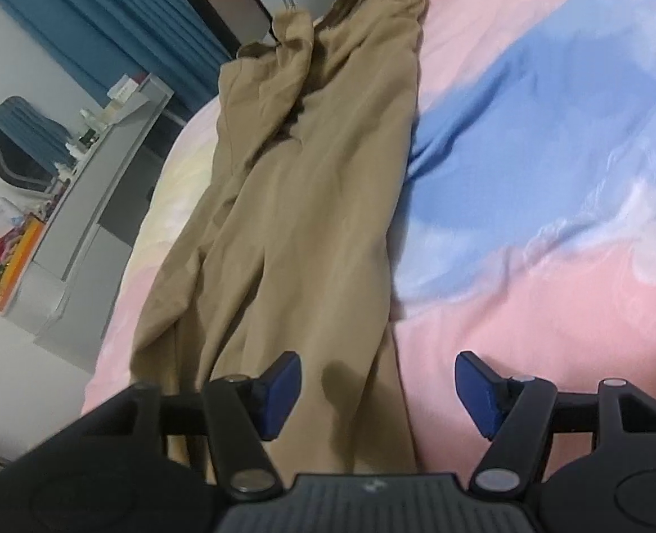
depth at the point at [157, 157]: 2149 mm
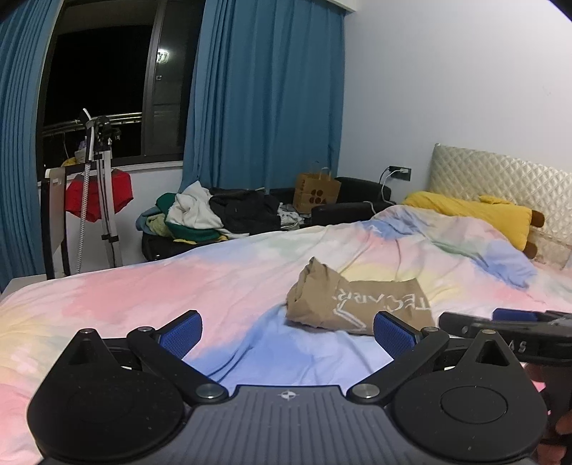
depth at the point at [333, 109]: 2133 mm
